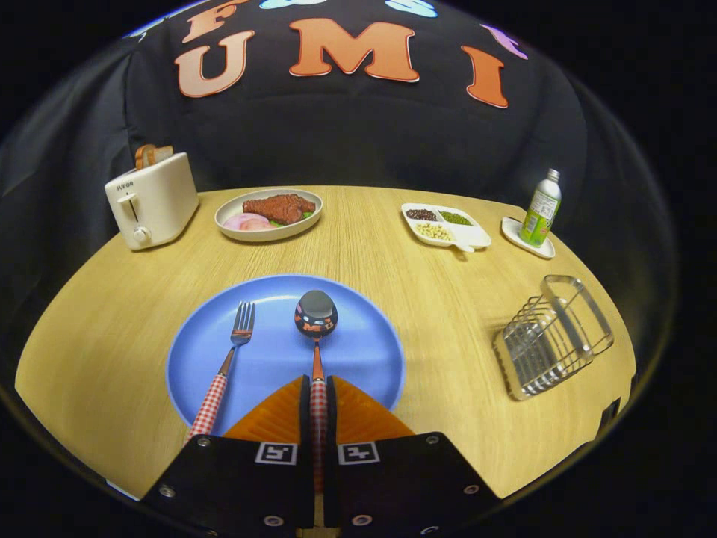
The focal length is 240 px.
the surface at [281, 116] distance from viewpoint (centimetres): 52.7
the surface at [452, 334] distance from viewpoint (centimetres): 23.7
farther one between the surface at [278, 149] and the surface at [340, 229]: surface at [278, 149]
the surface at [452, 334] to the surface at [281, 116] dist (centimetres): 70.0
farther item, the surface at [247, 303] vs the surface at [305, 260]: surface at [305, 260]
